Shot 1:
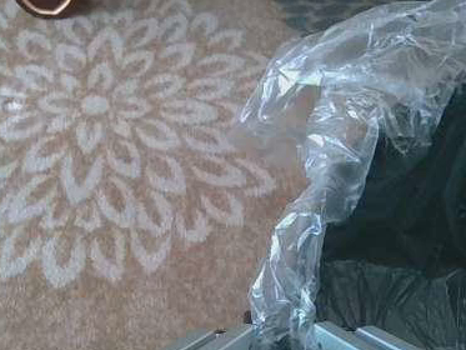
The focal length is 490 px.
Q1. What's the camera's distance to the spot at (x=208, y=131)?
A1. 57.6 centimetres.

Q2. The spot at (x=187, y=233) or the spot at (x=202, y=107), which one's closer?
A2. The spot at (x=187, y=233).

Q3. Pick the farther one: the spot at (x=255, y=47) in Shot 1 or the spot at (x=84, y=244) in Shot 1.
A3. The spot at (x=255, y=47) in Shot 1.

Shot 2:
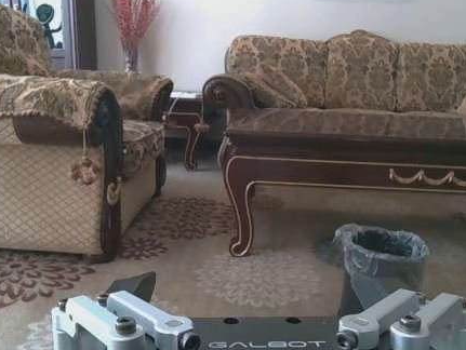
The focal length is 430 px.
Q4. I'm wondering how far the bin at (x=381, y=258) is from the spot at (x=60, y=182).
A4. 105.2 centimetres.

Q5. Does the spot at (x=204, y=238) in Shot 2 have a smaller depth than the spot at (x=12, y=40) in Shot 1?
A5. No.

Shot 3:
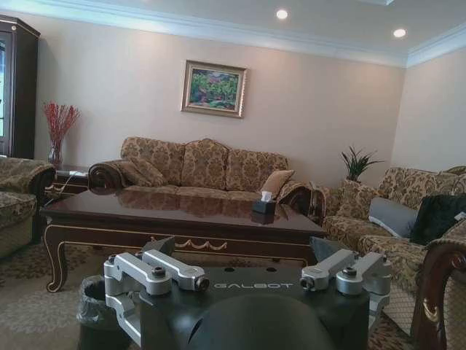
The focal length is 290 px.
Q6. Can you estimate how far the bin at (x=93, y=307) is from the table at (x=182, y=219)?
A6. 64.1 centimetres.

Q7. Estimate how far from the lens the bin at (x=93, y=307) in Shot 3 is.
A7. 117.2 centimetres.

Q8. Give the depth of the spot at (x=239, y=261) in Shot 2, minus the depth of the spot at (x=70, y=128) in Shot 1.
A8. 108.4 centimetres.

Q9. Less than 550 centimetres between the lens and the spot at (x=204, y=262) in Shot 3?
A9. Yes.

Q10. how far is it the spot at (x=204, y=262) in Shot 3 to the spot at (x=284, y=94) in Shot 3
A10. 247.0 centimetres.

